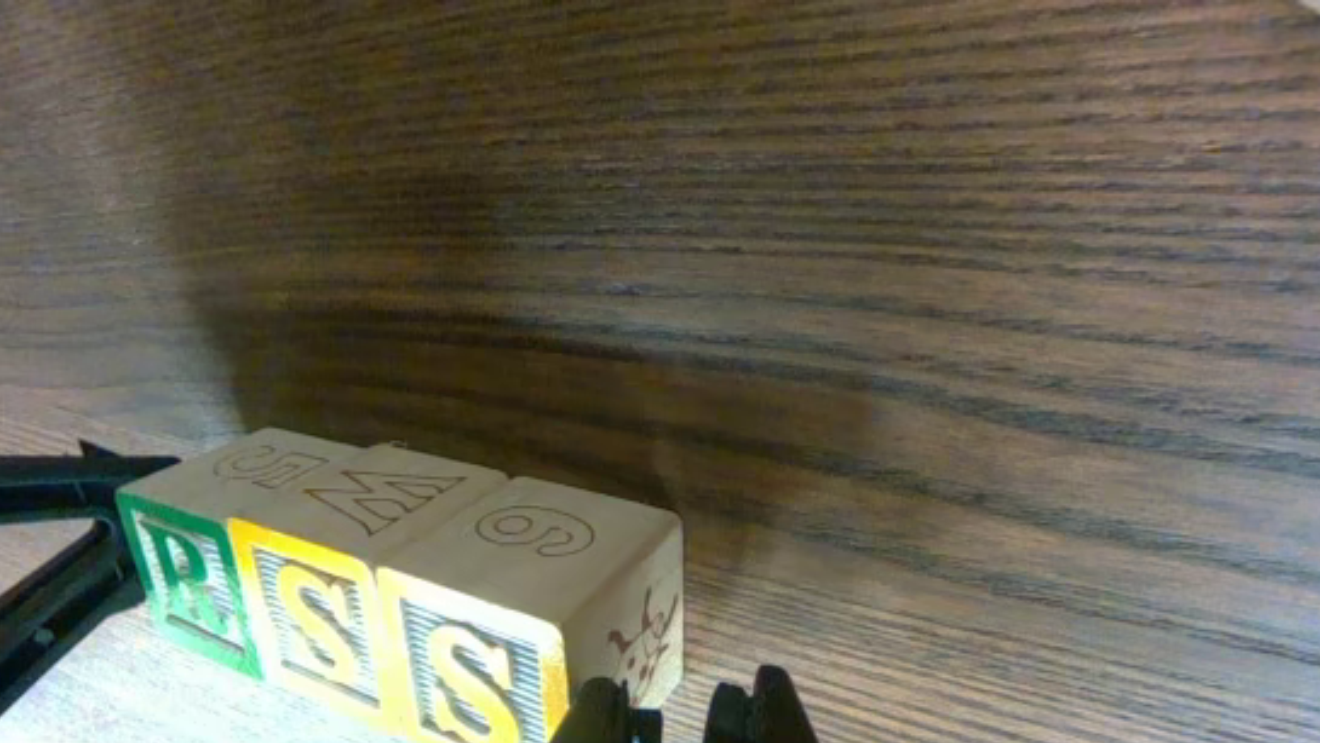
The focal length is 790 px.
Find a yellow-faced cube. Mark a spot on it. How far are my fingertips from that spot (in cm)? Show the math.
Where the fingertips would meet: pixel (630, 721), depth ≈ 9.5 cm
Yellow-faced cube: pixel (313, 540), depth ≈ 10.8 cm
Forward = object depth − fingertip depth = 10.8 − 9.5 = 1.3 cm
Right of the fingertips ≈ -4.4 cm
Down from the fingertips ≈ -2.0 cm
Total distance = √(forward² + right² + down²) = √(1.3² + (-4.4)² + (-2.0)²) = 5.0 cm
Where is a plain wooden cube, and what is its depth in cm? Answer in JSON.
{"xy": [534, 591], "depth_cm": 9.5}
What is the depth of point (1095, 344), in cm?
7.9
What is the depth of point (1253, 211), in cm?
7.0
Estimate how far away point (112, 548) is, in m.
0.140
